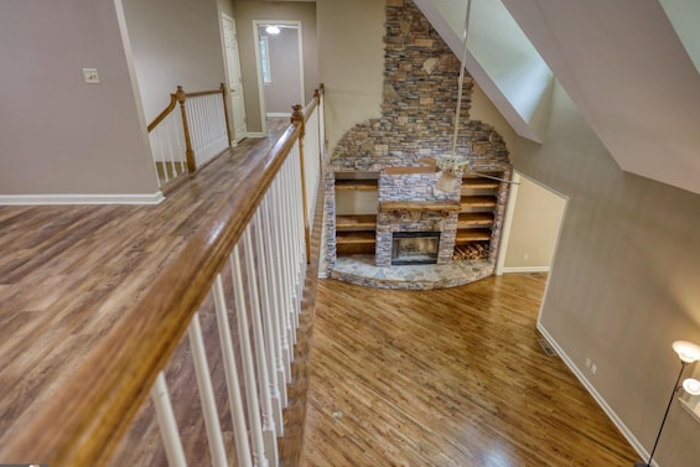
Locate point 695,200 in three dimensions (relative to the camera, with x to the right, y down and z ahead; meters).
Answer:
(3.06, -0.30, 3.08)

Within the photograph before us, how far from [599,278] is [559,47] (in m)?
2.87

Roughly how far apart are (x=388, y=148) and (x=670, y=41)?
465 cm

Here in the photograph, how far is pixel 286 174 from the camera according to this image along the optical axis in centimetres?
158

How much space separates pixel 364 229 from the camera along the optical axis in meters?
7.36

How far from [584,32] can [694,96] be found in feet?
2.64

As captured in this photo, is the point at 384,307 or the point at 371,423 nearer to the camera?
the point at 371,423

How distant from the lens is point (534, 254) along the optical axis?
7.19 meters

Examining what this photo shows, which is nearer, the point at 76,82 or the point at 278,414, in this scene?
the point at 278,414

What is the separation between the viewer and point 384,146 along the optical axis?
6.32 metres

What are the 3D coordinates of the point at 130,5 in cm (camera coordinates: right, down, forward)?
(-328, -343, 553)

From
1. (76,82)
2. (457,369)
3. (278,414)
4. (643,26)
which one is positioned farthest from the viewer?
(457,369)

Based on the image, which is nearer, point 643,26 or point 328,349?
point 643,26

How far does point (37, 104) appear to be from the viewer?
345 centimetres

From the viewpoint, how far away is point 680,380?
3.24m

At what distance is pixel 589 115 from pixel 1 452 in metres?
4.26

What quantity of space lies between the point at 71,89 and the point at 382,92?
13.5ft

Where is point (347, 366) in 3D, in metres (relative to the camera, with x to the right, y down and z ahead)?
(-0.02, 1.74, 4.82)

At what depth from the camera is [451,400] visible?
170 inches

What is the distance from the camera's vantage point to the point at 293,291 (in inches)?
65.6

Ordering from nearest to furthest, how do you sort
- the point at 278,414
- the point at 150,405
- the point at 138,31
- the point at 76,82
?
the point at 278,414 < the point at 150,405 < the point at 76,82 < the point at 138,31

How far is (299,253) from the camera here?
1953mm

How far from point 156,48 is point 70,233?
3935 mm
